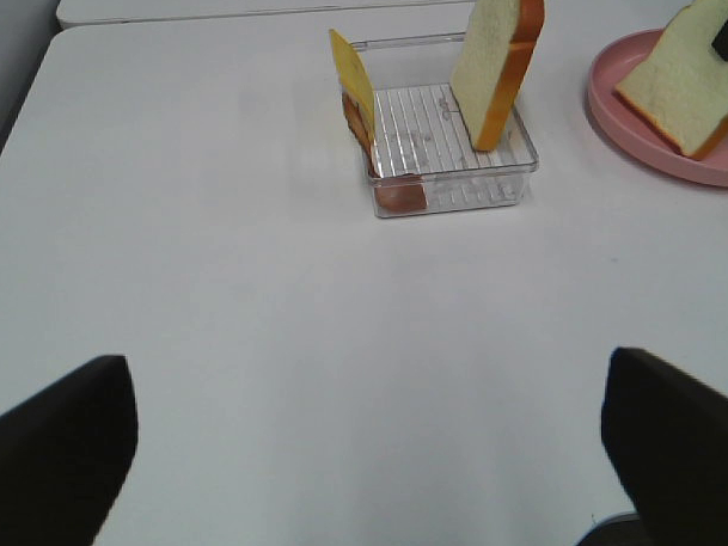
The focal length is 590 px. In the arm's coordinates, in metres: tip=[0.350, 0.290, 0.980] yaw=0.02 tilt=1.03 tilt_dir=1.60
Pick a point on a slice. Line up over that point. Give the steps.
Slice: pixel (508, 12)
Spot straight below the gripper: below the picture
Error right in the picture ≈ 0.109 m
Error up in the picture ≈ 0.375 m
Picture right, in the arm's axes = (cos(yaw), sin(yaw)) = (cos(0.02), sin(0.02)) = (1.000, 0.020)
Picture up, in the arm's axes = (-sin(yaw), cos(yaw)) = (-0.020, 1.000)
Move = error right · picture right + error up · picture up = 0.109 · (1.000, 0.020) + 0.375 · (-0.020, 1.000) = (0.102, 0.377) m
New position = tip + move = (0.350, 0.290) + (0.102, 0.377) = (0.452, 0.667) m
Length of the move = √(0.102² + 0.377²) = 0.391 m
Lined up to begin with (within 0.02 m)? 0.391 ≥ 0.02, so no
